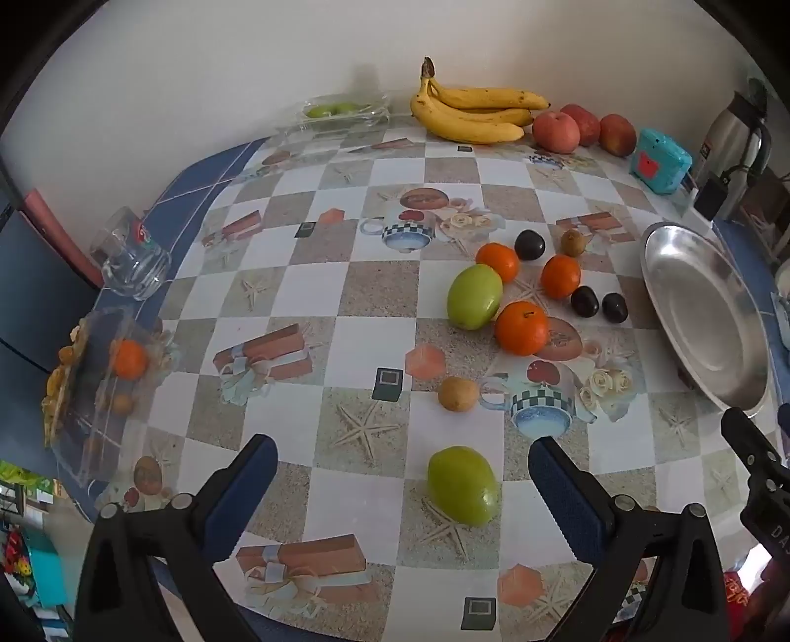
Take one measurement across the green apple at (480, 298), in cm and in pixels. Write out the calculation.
True size ~ 3.7 cm
Edge pixels: (450, 288), (498, 305)
Apparent size = sqrt((498 - 450)**2 + (305 - 288)**2) = 51 px
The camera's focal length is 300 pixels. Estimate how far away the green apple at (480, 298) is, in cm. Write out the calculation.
Depth = focal length * true size / apparent size = 300 * 3.7 / 51 = 21.8 cm
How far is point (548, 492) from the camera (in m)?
0.088
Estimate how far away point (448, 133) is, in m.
0.345
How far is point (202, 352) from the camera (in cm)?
25.0
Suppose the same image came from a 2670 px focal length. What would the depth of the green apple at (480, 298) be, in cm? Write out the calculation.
Depth = focal length * true size / apparent size = 2670 * 3.7 / 51 = 193.7 cm
